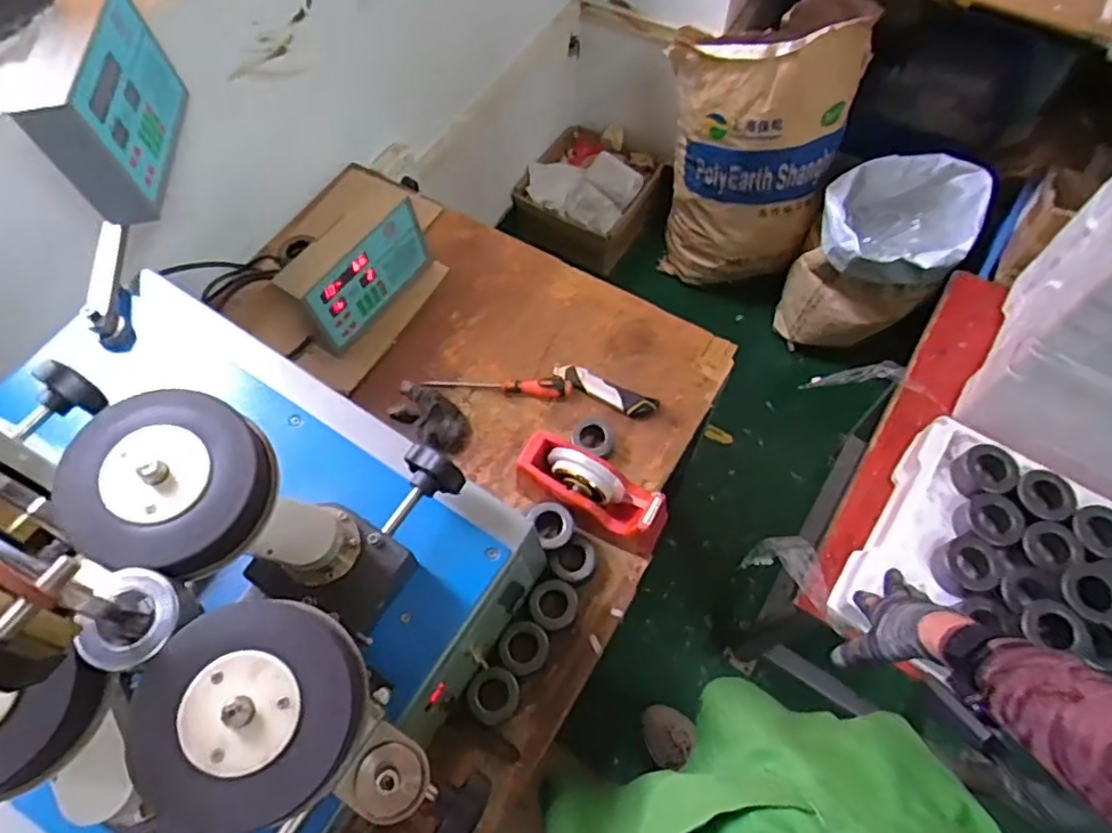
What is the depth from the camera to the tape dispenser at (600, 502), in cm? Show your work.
Opposite edges: (521, 450), (663, 531)
Physical size across the line of sight ≈ 21.3 cm
Size in pixels = √((663 - 521)² + (531 - 450)²) = 163 px
Focal length ≈ 650 px
Depth = focal length × physical size / size in pixels = 650 × 21.3 / 163 = 84.9 cm
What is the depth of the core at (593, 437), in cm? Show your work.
Opposite edges: (575, 426), (614, 446)
Physical size across the line of sight ≈ 6.1 cm
Size in pixels = √((614 - 575)² + (446 - 426)²) = 44 px
Depth = focal length × physical size / size in pixels = 650 × 6.1 / 44 = 90.1 cm
